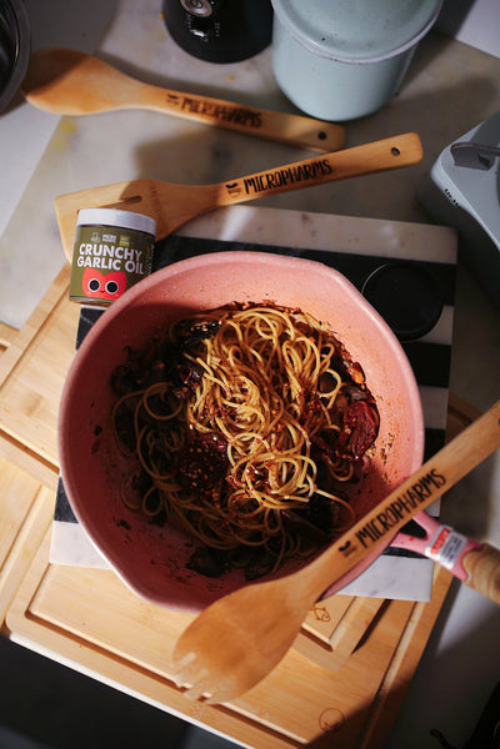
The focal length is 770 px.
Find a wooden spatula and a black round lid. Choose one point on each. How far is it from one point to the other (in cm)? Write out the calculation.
Wooden spatula: at (235, 190), depth ≈ 59.8 cm
Black round lid: at (405, 297), depth ≈ 57.8 cm
Difference across the image ≈ 15.4 cm
Depth difference = 59.8 - 57.8 = 2.0 cm
Total distance = sqrt(difference across the image^2 + depth difference^2) = sqrt(15.4^2 + 2.0^2) = 15.5 cm
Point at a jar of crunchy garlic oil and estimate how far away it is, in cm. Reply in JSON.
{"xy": [110, 254], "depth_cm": 55.2}
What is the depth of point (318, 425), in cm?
58.1
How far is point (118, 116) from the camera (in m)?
0.678
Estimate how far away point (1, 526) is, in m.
0.637
